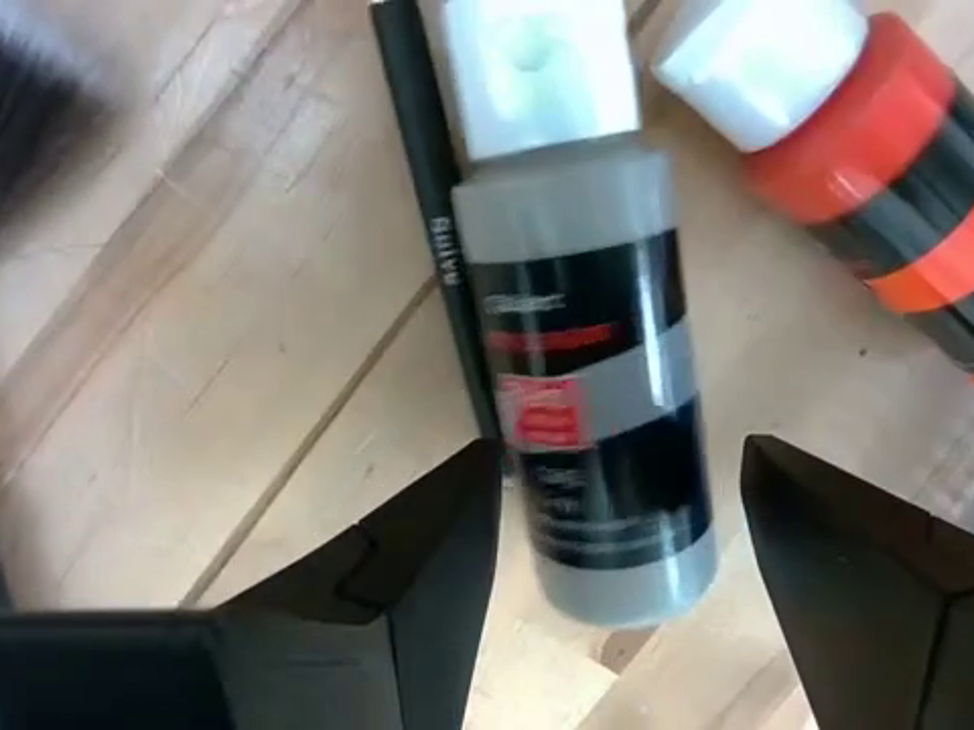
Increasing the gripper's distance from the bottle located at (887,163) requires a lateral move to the left.
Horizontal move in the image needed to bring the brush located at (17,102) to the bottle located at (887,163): right.
